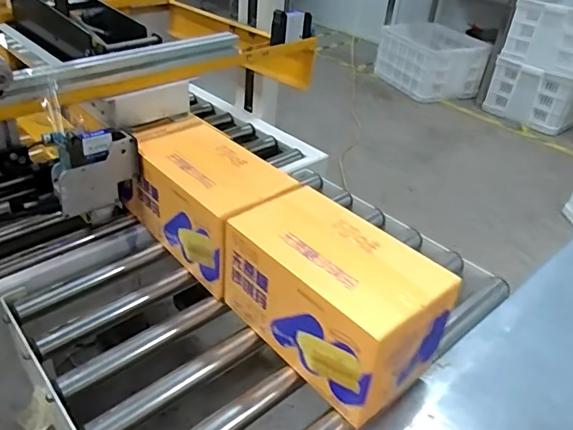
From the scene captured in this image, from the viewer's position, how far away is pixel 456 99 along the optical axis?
2.752 meters

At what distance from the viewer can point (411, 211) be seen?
1.787 meters

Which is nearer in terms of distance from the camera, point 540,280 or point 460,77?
point 540,280

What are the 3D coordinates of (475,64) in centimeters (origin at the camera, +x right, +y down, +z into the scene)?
(95.2, -76.7, 260.4)

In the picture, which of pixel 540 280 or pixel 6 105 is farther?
pixel 540 280

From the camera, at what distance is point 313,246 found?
1.750 feet

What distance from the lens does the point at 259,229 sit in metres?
0.546

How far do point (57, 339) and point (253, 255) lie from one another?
258 millimetres

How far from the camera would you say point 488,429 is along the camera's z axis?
0.565m

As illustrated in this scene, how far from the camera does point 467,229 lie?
1.754 metres

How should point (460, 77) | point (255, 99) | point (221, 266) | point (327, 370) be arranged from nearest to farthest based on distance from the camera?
point (327, 370) → point (221, 266) → point (255, 99) → point (460, 77)

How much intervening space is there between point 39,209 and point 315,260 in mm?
368

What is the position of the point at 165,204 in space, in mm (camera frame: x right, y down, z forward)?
(-164, -15, 654)

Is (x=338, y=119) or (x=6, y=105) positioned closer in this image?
(x=6, y=105)

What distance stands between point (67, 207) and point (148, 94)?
19.6 centimetres

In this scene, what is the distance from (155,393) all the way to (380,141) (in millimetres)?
2122

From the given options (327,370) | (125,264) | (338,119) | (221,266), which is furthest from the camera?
(338,119)

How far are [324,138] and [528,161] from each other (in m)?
0.980

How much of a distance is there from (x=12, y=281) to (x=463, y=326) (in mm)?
597

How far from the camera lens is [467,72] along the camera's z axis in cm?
264.1

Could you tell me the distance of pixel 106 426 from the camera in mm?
493

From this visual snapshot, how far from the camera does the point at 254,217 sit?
0.561 m

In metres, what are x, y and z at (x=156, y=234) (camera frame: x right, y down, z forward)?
(-0.191, 0.028, 0.707)
